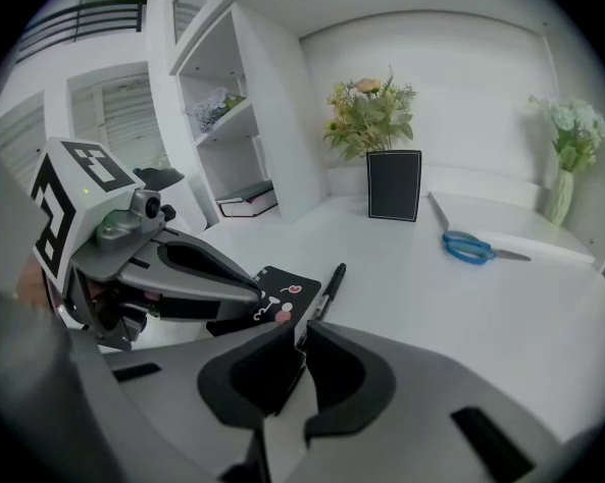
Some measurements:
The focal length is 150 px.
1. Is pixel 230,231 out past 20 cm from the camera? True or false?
true
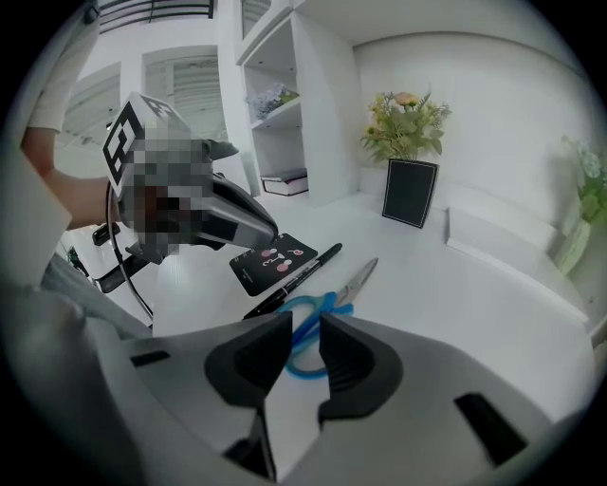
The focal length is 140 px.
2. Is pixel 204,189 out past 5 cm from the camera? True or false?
true
